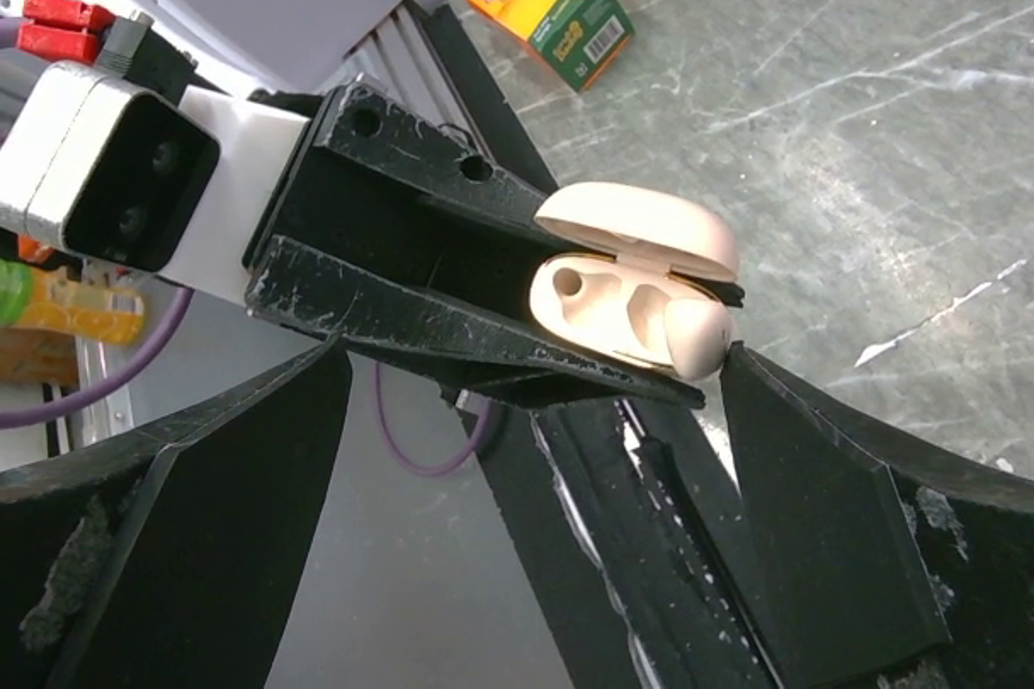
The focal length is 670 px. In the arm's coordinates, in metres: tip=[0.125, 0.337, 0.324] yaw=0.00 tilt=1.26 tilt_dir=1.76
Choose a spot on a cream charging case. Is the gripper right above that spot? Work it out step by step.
Cream charging case: at (602, 298)
Where the gripper would land: (596, 382)
Offset right in the image ≈ 0.005 m
Offset up in the image ≈ 0.020 m
Image right, in the arm's axes = (cos(yaw), sin(yaw)) = (cos(0.00), sin(0.00)) = (1.000, 0.000)
Image up, in the arm's axes = (-sin(yaw), cos(yaw)) = (0.000, 1.000)
Move = offset right × image right + offset up × image up = 0.005 × (1.000, 0.000) + 0.020 × (0.000, 1.000) = (0.005, 0.020) m
New position = tip + move = (0.125, 0.337) + (0.005, 0.020) = (0.130, 0.357) m
Length of the move = √(0.005² + 0.020²) = 0.021 m
Lined up (within 0.02 m)? 0.021 ≥ 0.02, so no
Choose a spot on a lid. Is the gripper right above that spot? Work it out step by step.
Lid: at (618, 220)
Where the gripper would land: (596, 382)
Offset right in the image ≈ 0.019 m
Offset up in the image ≈ 0.032 m
Image right, in the arm's axes = (cos(yaw), sin(yaw)) = (cos(0.00), sin(0.00)) = (1.000, 0.000)
Image up, in the arm's axes = (-sin(yaw), cos(yaw)) = (0.000, 1.000)
Move = offset right × image right + offset up × image up = 0.019 × (1.000, 0.000) + 0.032 × (0.000, 1.000) = (0.019, 0.032) m
New position = tip + move = (0.125, 0.337) + (0.019, 0.032) = (0.144, 0.369) m
Length of the move = √(0.019² + 0.032²) = 0.037 m
Lined up (within 0.02 m)? 0.037 ≥ 0.02, so no
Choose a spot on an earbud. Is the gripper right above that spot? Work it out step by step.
Earbud: at (698, 324)
Where the gripper would land: (596, 382)
Offset right in the image ≈ 0.033 m
Offset up in the image ≈ 0.008 m
Image right, in the arm's axes = (cos(yaw), sin(yaw)) = (cos(0.00), sin(0.00)) = (1.000, 0.000)
Image up, in the arm's axes = (-sin(yaw), cos(yaw)) = (0.000, 1.000)
Move = offset right × image right + offset up × image up = 0.033 × (1.000, 0.000) + 0.008 × (0.000, 1.000) = (0.033, 0.008) m
New position = tip + move = (0.125, 0.337) + (0.033, 0.008) = (0.158, 0.345) m
Length of the move = √(0.033² + 0.008²) = 0.034 m
Lined up (within 0.02 m)? 0.034 ≥ 0.02, so no
